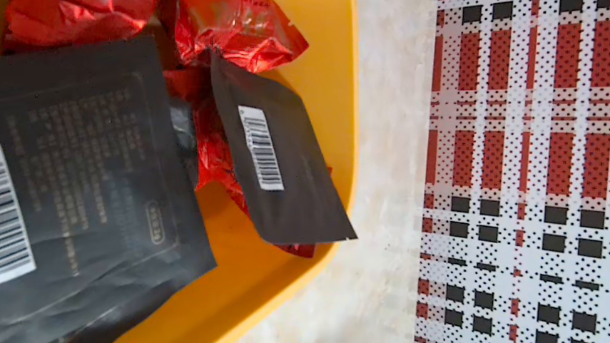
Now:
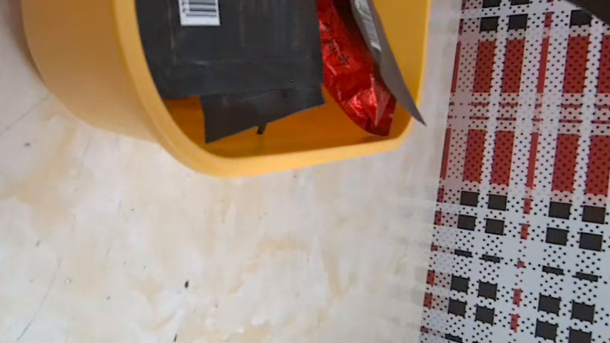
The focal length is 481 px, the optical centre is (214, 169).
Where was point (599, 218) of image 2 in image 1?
[598, 223]
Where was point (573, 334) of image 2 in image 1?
out of view
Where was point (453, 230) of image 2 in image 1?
[445, 238]
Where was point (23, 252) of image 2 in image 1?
out of view
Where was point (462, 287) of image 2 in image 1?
[458, 296]
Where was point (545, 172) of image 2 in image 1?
[539, 174]
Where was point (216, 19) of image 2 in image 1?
[30, 265]
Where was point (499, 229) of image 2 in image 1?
[492, 236]
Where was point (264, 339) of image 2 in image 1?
out of view
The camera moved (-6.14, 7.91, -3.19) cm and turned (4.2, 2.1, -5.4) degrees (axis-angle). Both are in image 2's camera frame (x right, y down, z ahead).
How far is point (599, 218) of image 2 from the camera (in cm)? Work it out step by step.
In image 1: (598, 223)
Lens distortion: small
Without the rotation = (598, 223) rotated by (-4.2, -2.1, 5.4) degrees = (567, 292)
Shift in y = 292 − 218 = 74 px
Pixels from centre = 292 − 169 = 123 px
Depth = (focal length × move down − pixels from centre × move ahead) / shift = (481 × 7.91 − 123 × (-3.19)) / 74 = (3804.71 − (-392.37)) / 74 = 4197.08 / 74 = 56.7 cm
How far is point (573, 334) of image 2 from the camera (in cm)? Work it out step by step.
In image 1: out of view, so can't triangulate
Depth ≈ 57.8 cm
